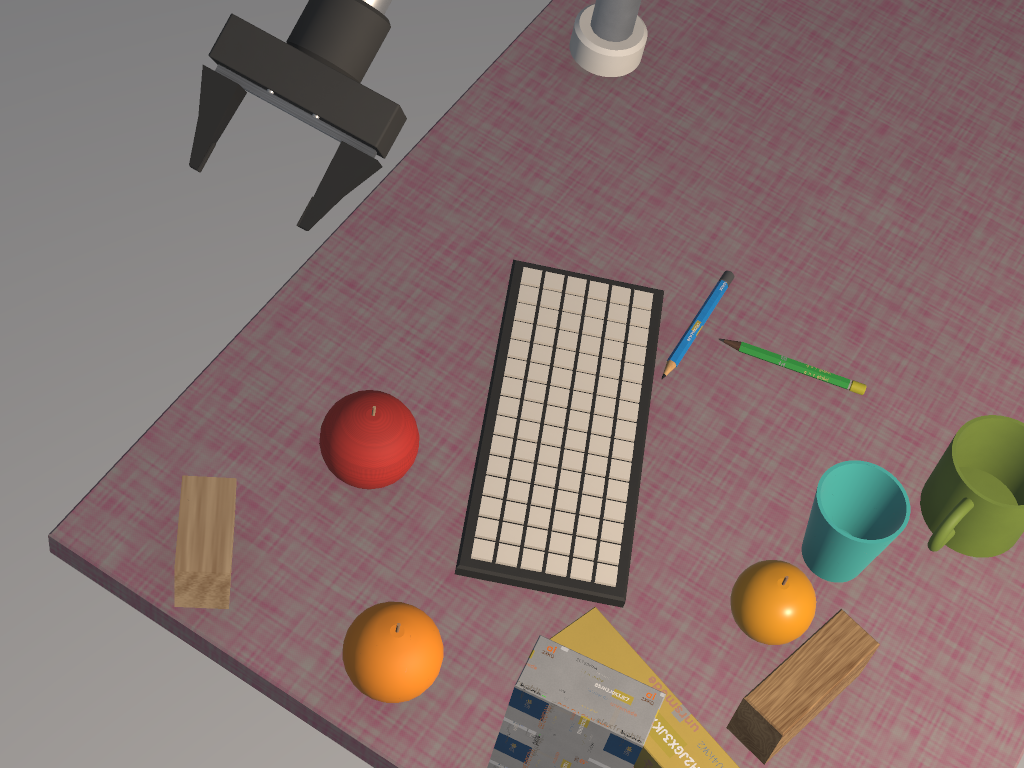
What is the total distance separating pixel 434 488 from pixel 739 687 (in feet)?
0.912

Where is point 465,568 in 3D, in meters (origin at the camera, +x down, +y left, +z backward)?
(0.138, 0.035, -1.422)

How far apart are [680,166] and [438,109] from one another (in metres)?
0.899

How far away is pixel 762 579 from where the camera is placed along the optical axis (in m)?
1.403

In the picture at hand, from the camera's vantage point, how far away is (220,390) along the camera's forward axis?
1495 millimetres

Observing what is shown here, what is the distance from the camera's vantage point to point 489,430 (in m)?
1.493

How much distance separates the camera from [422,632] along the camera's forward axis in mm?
1332

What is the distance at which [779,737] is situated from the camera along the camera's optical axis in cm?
134.2

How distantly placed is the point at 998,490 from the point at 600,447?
1.087 ft

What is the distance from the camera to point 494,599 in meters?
1.426

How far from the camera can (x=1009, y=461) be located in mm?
1528

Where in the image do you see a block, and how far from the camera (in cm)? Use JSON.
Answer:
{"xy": [205, 542], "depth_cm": 135.5}

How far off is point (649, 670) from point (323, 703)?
9.27 inches

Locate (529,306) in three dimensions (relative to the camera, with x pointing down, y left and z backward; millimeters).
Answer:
(-64, -14, -1564)

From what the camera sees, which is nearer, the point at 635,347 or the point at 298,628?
the point at 298,628

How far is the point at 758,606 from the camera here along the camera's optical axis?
1.397 m

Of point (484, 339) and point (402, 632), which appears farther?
point (484, 339)

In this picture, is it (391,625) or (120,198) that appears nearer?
(391,625)
